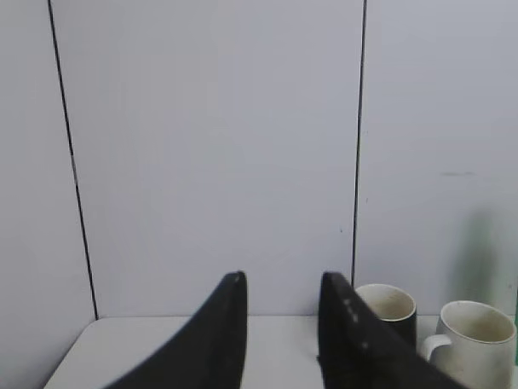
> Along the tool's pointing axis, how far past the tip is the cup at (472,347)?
About 28.1 cm.
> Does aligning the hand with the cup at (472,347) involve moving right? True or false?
True.
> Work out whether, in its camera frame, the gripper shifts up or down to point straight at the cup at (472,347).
Down.
